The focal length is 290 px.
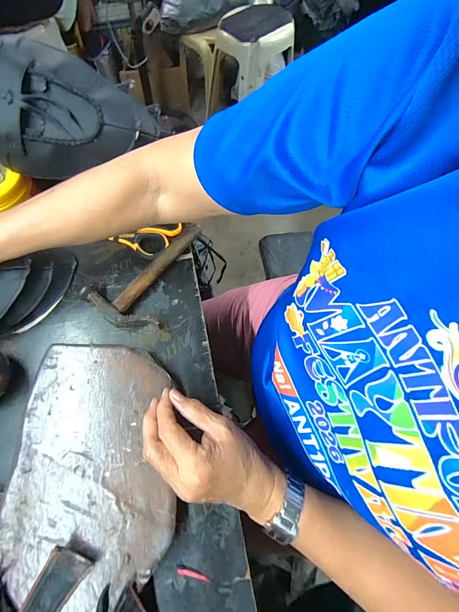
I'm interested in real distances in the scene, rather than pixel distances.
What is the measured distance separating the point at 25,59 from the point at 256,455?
0.502 m

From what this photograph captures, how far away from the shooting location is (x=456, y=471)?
19.6 centimetres

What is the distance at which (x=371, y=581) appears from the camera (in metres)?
0.301

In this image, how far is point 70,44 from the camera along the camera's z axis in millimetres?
1311

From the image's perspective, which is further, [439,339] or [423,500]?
[423,500]

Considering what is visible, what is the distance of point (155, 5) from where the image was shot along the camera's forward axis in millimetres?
951

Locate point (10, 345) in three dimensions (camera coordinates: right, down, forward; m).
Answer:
(-0.294, 0.049, 0.364)

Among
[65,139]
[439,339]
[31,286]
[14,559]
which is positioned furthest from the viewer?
[31,286]

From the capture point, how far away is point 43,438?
1.040ft

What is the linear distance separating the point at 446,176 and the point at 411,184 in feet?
0.047

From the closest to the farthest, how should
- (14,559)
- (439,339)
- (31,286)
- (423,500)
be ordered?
(439,339)
(423,500)
(14,559)
(31,286)

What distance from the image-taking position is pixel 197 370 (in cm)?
37.5

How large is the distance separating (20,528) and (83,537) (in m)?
0.062

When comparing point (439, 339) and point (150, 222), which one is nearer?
point (439, 339)

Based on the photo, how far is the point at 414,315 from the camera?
0.197 m

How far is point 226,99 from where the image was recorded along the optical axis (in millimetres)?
1492

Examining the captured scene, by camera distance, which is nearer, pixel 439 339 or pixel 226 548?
pixel 439 339

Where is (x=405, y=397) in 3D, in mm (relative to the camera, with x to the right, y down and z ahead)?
(108, 54, 217)

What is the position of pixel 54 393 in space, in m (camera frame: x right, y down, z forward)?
(-0.205, 0.097, 0.332)

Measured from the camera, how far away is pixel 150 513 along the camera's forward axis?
30.8 centimetres

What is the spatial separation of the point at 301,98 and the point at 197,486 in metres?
0.301

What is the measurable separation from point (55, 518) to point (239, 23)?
143.0 cm

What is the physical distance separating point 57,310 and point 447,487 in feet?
1.366
